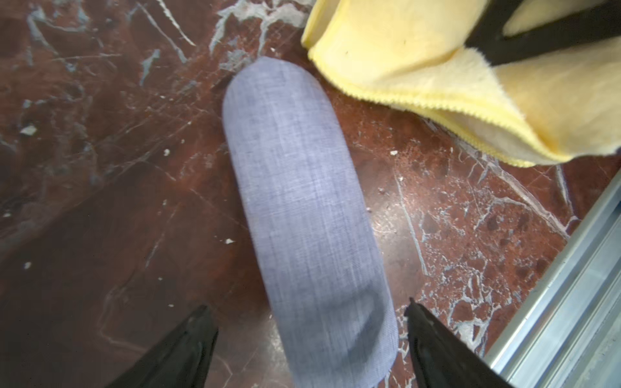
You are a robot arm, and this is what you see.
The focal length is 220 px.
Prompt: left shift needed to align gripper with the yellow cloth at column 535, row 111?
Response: No.

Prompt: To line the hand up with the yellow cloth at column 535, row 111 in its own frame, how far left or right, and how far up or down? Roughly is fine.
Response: It's 10cm right and 8cm up in the gripper's frame.

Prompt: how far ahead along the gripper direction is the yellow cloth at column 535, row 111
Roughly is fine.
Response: 4cm along the approach axis.

